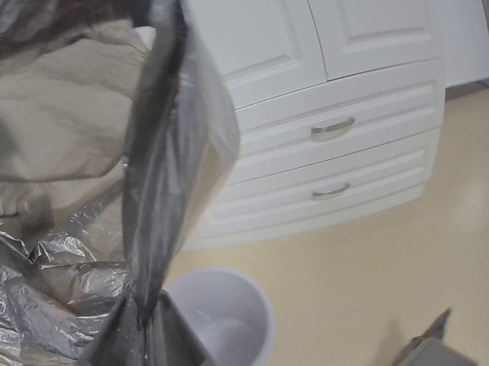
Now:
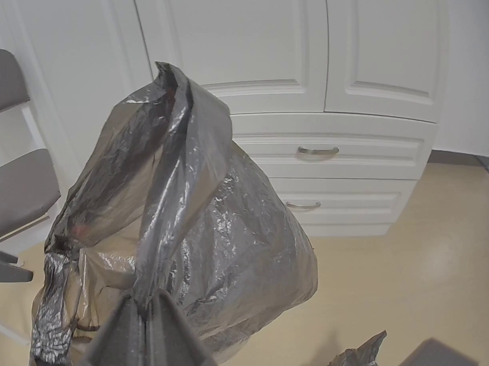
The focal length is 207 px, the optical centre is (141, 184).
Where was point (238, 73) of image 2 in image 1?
[224, 65]
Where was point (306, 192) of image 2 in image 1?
[331, 175]
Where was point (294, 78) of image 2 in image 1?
[286, 53]
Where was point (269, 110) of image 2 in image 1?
[269, 95]
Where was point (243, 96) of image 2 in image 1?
[236, 88]
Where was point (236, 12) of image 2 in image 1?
[202, 0]
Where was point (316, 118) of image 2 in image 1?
[321, 91]
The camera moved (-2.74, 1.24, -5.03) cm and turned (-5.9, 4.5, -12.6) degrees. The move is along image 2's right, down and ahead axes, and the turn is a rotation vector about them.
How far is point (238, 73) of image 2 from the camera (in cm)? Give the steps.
In image 1: (224, 65)
Lens distortion: too large to triangulate
Depth ≈ 38.9 cm
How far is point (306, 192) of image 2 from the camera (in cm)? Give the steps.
In image 1: (331, 175)
Lens distortion: too large to triangulate
Depth ≈ 49.2 cm
